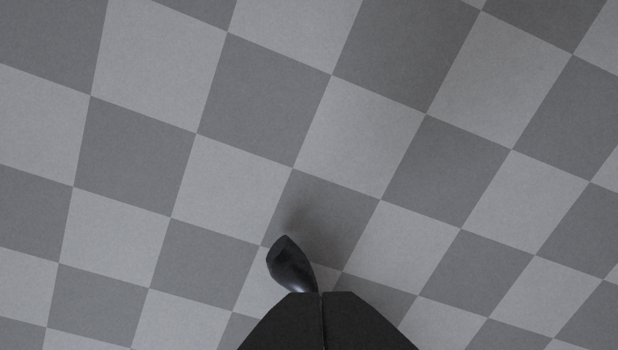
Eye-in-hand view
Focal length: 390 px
Prompt: Would the spot at pixel (403, 262) be farther from the viewpoint than the spot at pixel (602, 55)? True or false?
Response: true

Prompt: Distance of the spot at pixel (206, 292) from the lens?
Response: About 12.9 centimetres from the camera.

Prompt: Give an estimate of the distance between the spot at pixel (403, 262) and the spot at pixel (537, 272).
Response: Somewhere around 4.6 centimetres.

Prompt: How far away does the spot at pixel (525, 203) sit from the point where this was shot?
Response: Somewhere near 12.0 centimetres.

Prompt: From the spot at pixel (602, 55), how far is the spot at pixel (206, 292)?
Response: About 13.4 centimetres.

Prompt: The spot at pixel (537, 272) or the spot at pixel (495, 109): which one is farther away from the camera?
Response: It would be the spot at pixel (537, 272).

Prompt: Check: the spot at pixel (254, 275) nearer than 6 centimetres to camera? True or false?
Response: false

Prompt: Kindly provide the distance between the spot at pixel (254, 275) and the spot at pixel (495, 109).
Response: They're about 8.8 centimetres apart.

